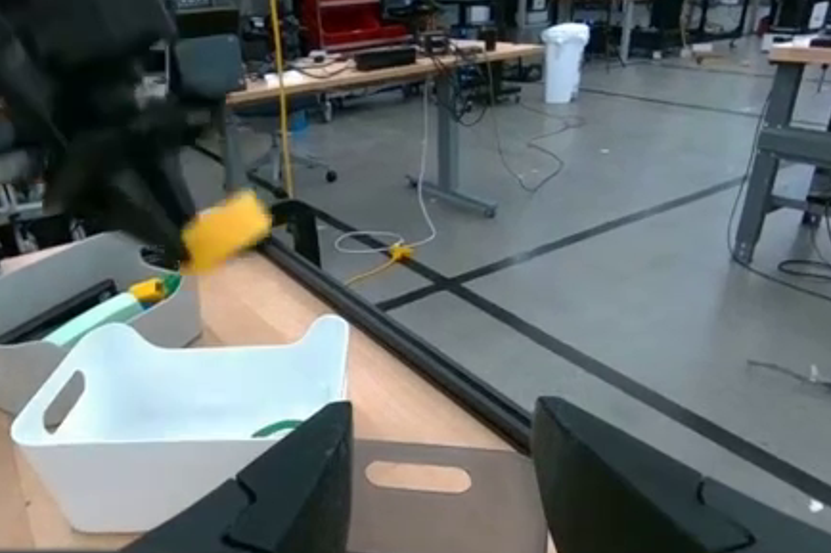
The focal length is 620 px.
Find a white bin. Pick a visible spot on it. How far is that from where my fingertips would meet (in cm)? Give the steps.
Where the fingertips would meet: pixel (443, 423), depth ≈ 10.9 cm
White bin: pixel (563, 37), depth ≈ 499.5 cm
Ahead = object depth - fingertip depth = 499.5 - 10.9 = 488.6 cm
Right of the fingertips ≈ 145.3 cm
Down from the fingertips ≈ -228.5 cm
Straight-line distance = √(ahead² + right² + down²) = √(488.6² + 145.3² + (-228.5)²) = 558.6 cm
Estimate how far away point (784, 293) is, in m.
2.288
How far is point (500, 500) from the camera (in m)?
0.326
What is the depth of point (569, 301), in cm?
234.7
